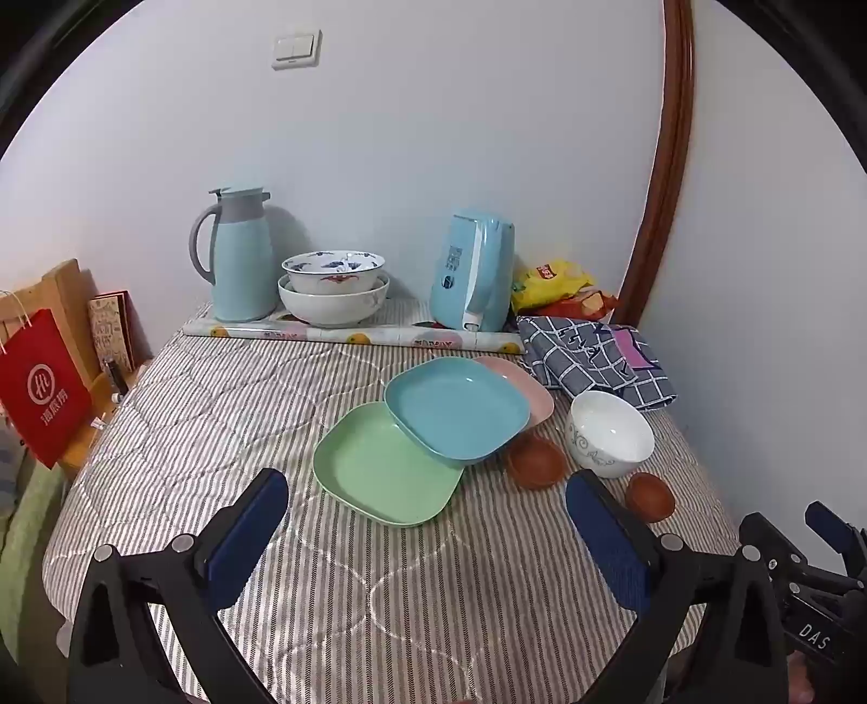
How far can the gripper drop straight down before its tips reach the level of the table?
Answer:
0.184 m.
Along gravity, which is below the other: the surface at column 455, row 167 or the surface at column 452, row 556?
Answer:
The surface at column 452, row 556.
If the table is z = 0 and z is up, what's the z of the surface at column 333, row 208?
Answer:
0.180 m.
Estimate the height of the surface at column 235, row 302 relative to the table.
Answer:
0.044 m.
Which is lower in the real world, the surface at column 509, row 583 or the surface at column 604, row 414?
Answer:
The surface at column 509, row 583.
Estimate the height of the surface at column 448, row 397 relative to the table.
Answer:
0.040 m.
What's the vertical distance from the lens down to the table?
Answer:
0.291 m.
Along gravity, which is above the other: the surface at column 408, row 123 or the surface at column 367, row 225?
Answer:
The surface at column 408, row 123.
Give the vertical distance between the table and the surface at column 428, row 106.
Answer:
0.398 m.
